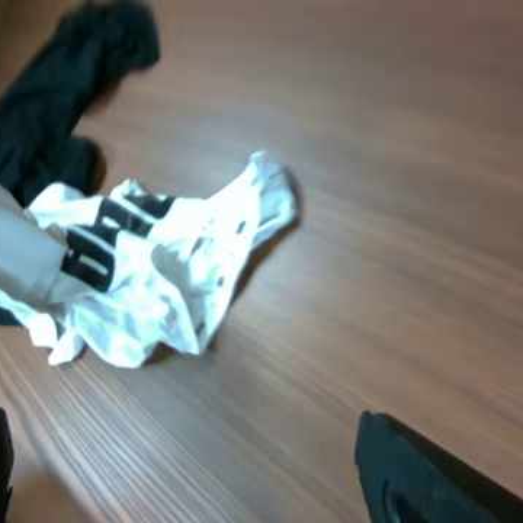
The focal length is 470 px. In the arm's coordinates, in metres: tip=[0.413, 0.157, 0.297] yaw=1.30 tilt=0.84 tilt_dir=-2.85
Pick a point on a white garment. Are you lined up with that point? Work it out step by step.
White garment: at (116, 263)
Where the gripper would land if lowered vertically: (410, 397)
Offset right in the image ≈ -0.276 m
Offset up in the image ≈ 0.134 m
Image right, in the arm's axes = (cos(yaw), sin(yaw)) = (cos(1.30), sin(1.30)) = (0.267, 0.964)
Image up, in the arm's axes = (-sin(yaw), cos(yaw)) = (-0.964, 0.267)
Move = offset right * image right + offset up * image up = -0.276 * (0.267, 0.964) + 0.134 * (-0.964, 0.267) = (-0.203, -0.230) m
Goal = tip + move = (0.413, 0.157) + (-0.203, -0.230) = (0.210, -0.073) m
Distance to move = sqrt((-0.203)^2 + (-0.230)^2) = 0.307 m
Lined up (within 0.02 m)? 0.307 >= 0.02, so no
